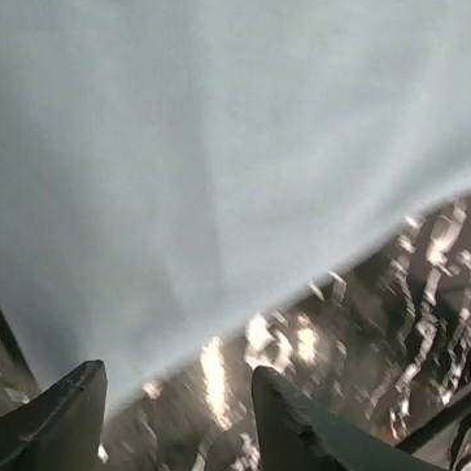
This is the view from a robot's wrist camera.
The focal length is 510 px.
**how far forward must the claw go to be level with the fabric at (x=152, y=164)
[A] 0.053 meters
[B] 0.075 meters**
[A] 0.053 meters

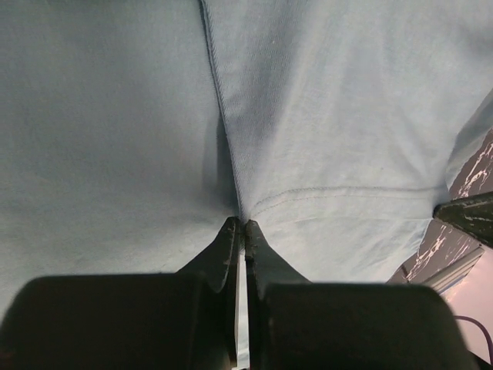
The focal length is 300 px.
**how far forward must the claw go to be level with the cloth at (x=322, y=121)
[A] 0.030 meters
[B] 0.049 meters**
[B] 0.049 meters

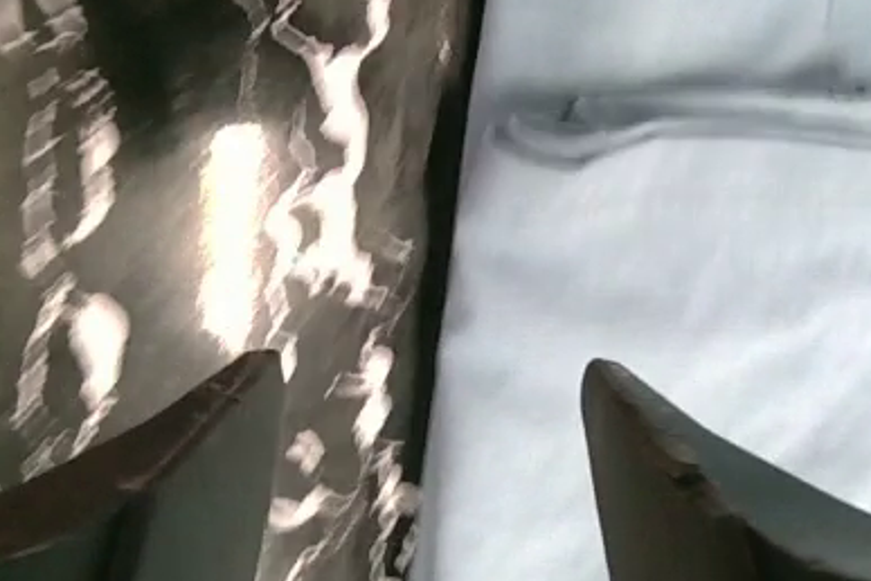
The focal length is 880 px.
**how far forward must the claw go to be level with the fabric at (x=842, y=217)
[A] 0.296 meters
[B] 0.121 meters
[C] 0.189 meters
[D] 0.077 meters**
[D] 0.077 meters

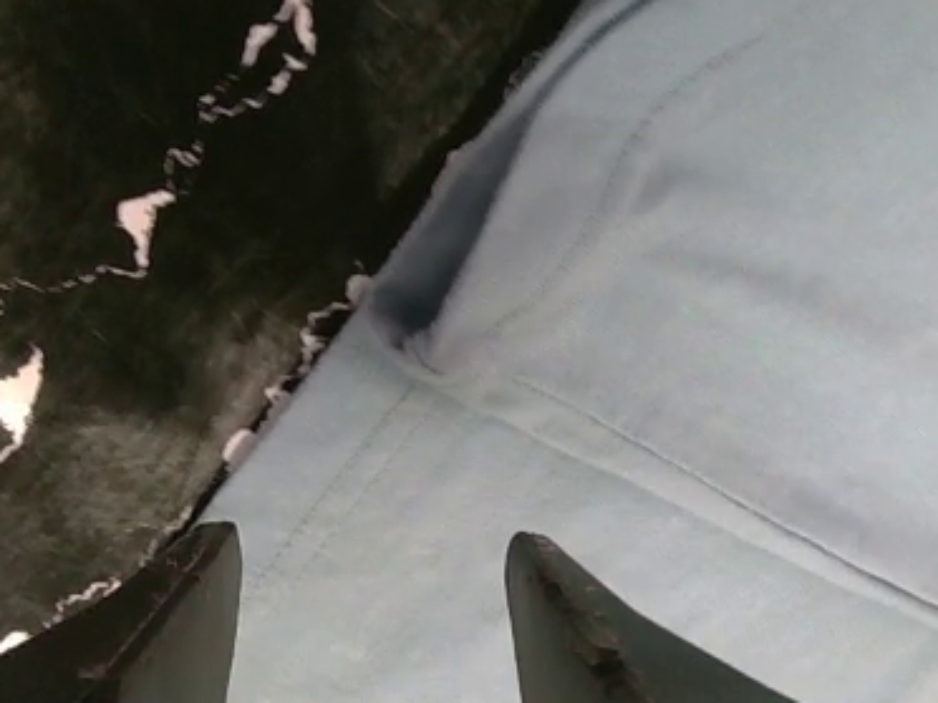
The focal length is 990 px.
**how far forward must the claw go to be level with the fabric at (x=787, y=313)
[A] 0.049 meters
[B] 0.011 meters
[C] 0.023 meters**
[A] 0.049 meters

